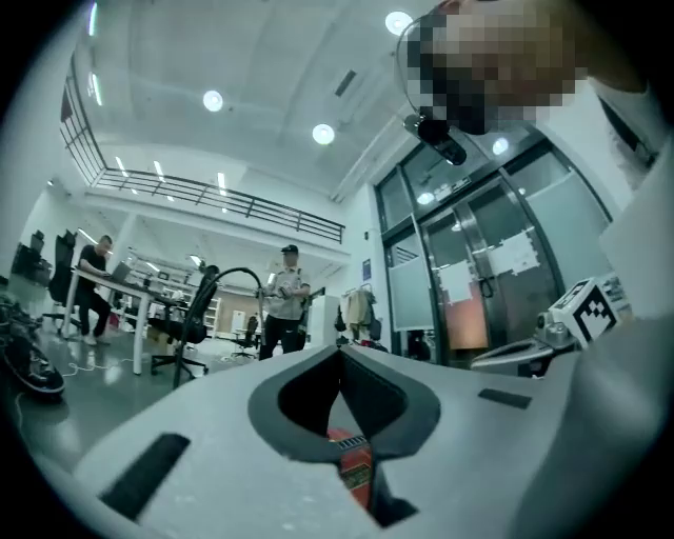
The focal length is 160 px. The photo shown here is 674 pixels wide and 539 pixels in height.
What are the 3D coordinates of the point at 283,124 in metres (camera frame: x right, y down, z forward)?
(-1.451, -3.948, 3.378)

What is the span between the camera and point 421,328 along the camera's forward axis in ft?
7.788

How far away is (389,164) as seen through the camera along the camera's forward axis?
144.78 inches

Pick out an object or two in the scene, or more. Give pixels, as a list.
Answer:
- red vacuum (353,464)

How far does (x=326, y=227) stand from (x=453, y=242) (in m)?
3.358

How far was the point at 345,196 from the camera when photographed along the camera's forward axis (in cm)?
516.7

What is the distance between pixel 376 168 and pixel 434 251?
9.550ft

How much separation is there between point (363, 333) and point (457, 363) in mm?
1743

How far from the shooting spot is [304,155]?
4.214 metres

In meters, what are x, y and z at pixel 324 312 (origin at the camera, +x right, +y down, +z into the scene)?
(-0.295, 1.141, 3.946)

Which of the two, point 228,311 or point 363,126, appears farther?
point 228,311

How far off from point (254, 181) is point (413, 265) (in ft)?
15.556

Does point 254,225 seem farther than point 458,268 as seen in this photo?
Yes

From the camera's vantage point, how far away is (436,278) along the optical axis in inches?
91.28

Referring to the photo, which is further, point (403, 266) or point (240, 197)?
point (240, 197)

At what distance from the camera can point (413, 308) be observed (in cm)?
262.5

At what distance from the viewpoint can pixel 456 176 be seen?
2227 millimetres

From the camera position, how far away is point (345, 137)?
3.637 metres
